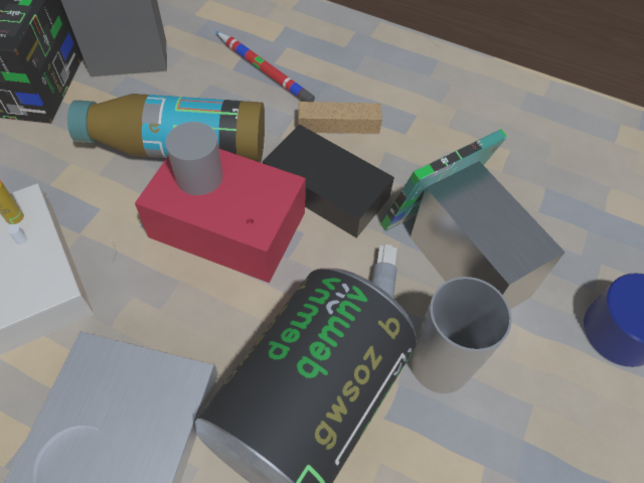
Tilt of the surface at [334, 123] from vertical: 2°
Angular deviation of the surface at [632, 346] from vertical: 0°
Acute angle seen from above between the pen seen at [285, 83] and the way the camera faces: 50°
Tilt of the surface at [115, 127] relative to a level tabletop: 52°
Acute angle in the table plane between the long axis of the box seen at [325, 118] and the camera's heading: 86°
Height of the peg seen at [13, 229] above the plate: 0.5 inches
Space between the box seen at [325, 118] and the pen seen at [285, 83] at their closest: 0.4 inches
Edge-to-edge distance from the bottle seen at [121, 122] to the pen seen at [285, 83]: 1.7 inches
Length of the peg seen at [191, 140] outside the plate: 1.4 inches
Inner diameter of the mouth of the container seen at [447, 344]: 1.6 inches
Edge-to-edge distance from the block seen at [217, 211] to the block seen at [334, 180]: 0.2 inches
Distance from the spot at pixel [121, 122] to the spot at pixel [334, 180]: 6.0 inches
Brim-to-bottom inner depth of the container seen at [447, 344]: 2.8 inches
